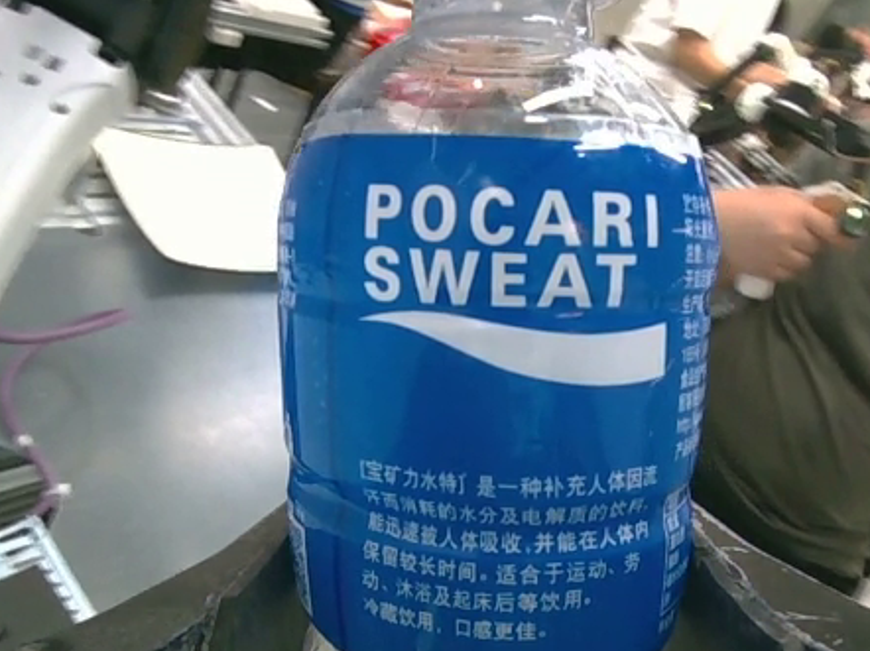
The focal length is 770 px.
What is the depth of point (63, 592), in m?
0.475
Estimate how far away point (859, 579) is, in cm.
101.7
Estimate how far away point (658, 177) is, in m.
0.094
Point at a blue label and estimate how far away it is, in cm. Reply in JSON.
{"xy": [497, 317], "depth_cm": 9.1}
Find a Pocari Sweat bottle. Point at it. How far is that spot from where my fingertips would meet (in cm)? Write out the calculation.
Where the fingertips would meet: at (487, 502), depth: about 14.9 cm
Pocari Sweat bottle: at (500, 233), depth: about 8.9 cm
Ahead = object depth - fingertip depth = 8.9 - 14.9 = -6.0 cm
Right of the fingertips: about 0.2 cm
Down from the fingertips: about -3.8 cm
Straight-line distance = sqrt(ahead^2 + right^2 + down^2) = sqrt((-6.0)^2 + 0.2^2 + (-3.8)^2) = 7.1 cm
